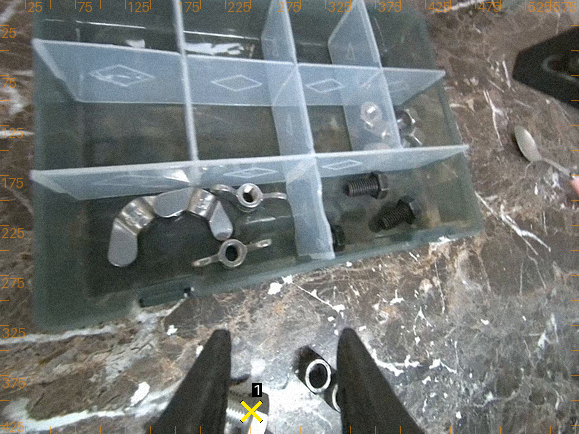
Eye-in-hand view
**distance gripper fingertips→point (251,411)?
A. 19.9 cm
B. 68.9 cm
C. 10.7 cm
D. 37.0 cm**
C

